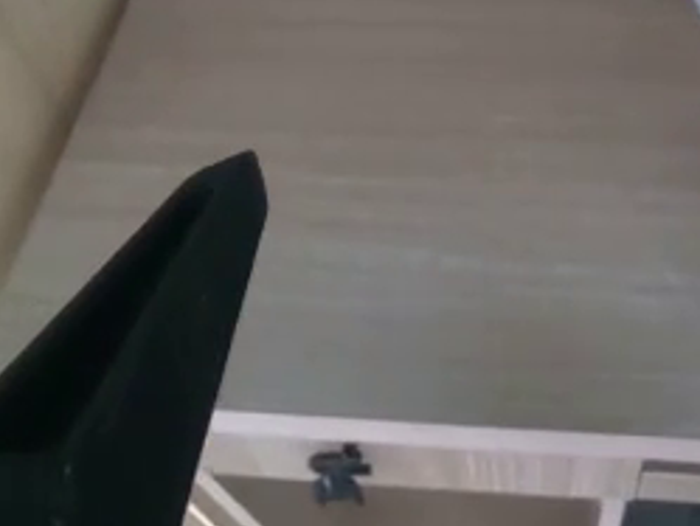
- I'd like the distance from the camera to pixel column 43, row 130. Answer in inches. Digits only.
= 20.7
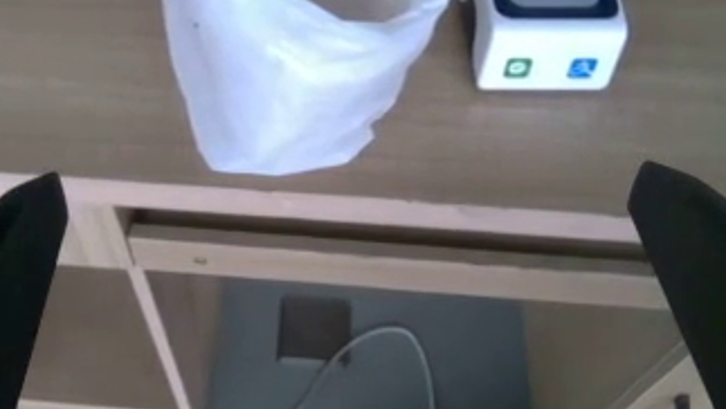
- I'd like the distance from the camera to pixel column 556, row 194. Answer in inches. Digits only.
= 19.0
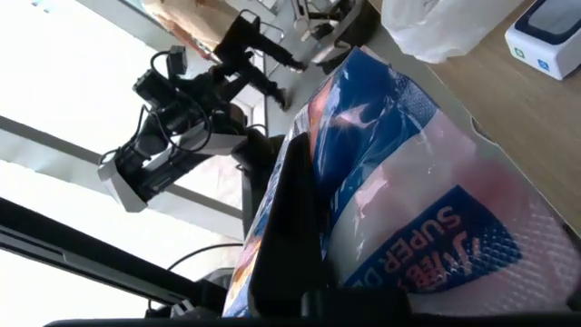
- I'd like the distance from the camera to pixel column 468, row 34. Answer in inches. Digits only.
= 18.9
